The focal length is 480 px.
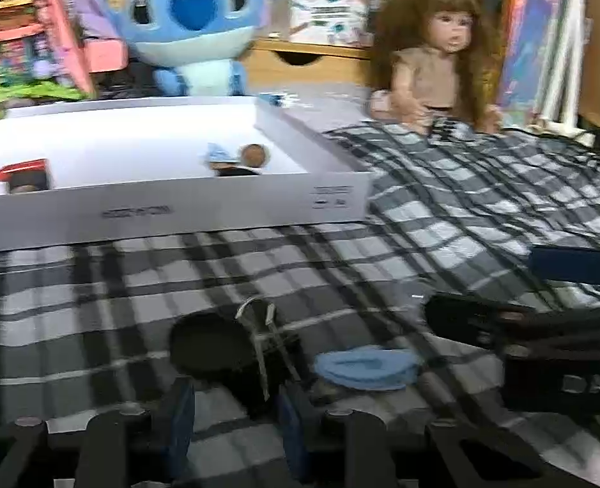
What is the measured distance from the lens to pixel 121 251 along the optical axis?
242mm

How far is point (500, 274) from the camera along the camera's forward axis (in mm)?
274

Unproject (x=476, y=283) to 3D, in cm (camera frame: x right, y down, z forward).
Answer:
(10.5, 2.2, 27.0)

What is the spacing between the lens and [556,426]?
177 mm

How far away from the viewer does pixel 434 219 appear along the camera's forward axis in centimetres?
33.1

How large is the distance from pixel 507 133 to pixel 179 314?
0.56 m

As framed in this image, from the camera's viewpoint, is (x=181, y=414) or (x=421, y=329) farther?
(x=421, y=329)

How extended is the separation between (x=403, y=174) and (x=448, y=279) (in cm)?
13.2

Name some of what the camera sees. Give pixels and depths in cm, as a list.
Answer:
- round black disc (207, 343): 18.3 cm

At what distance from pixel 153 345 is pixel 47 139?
0.954ft

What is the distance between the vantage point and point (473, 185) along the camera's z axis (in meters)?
0.43

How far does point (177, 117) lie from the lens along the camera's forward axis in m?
0.45

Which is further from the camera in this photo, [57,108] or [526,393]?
[57,108]

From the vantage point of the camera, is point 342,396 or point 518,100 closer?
point 342,396

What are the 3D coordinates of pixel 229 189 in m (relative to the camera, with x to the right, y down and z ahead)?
(-0.039, -0.031, 0.267)

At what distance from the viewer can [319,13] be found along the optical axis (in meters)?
0.60

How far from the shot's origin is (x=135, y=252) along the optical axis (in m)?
0.24

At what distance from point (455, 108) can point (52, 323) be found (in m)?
0.59
